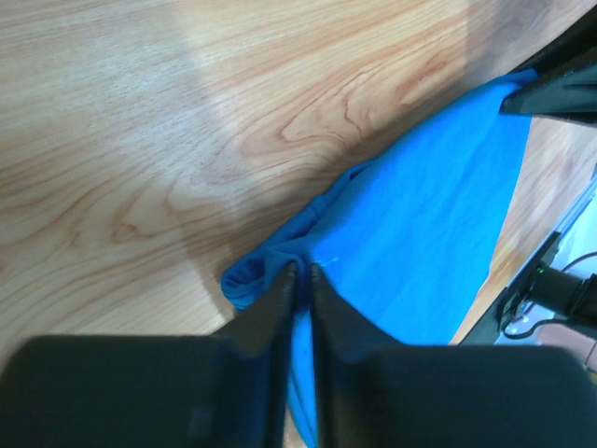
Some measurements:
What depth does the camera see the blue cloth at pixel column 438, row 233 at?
The camera is 24.8 centimeters from the blue cloth at pixel column 438, row 233.

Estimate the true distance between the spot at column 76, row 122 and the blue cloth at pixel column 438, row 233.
21.6 centimeters or so.

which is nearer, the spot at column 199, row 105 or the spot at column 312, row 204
It's the spot at column 199, row 105.

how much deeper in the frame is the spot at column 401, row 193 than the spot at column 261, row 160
It's 4.5 centimeters farther away.

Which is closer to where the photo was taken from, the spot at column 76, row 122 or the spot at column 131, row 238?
It looks like the spot at column 76, row 122 is nearer.

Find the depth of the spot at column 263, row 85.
Approximately 14.2 centimeters.

